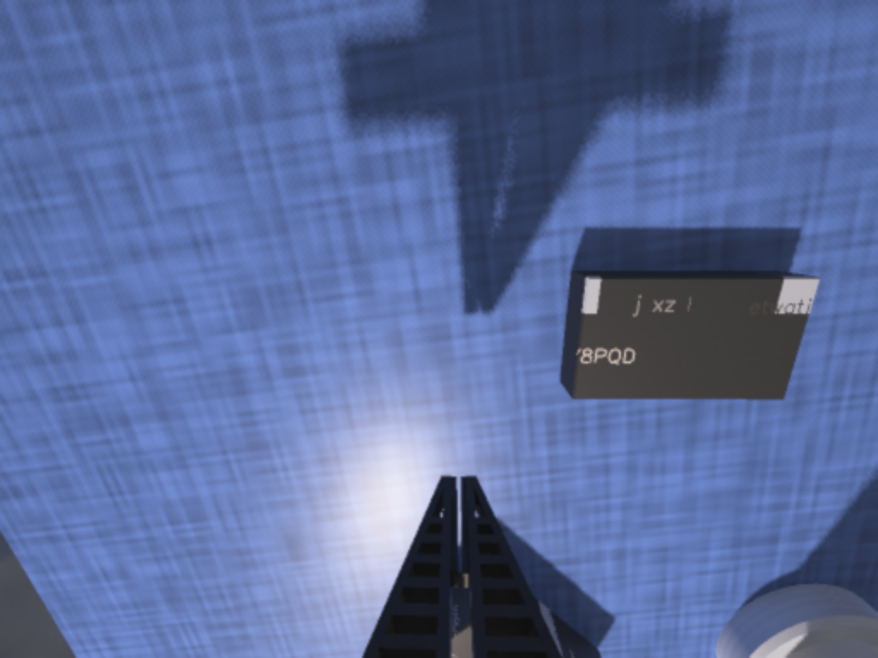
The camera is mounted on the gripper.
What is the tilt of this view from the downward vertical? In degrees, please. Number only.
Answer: 17
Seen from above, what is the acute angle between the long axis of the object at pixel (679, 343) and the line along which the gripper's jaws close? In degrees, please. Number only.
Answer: 2
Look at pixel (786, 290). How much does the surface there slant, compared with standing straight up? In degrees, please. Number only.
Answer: 90
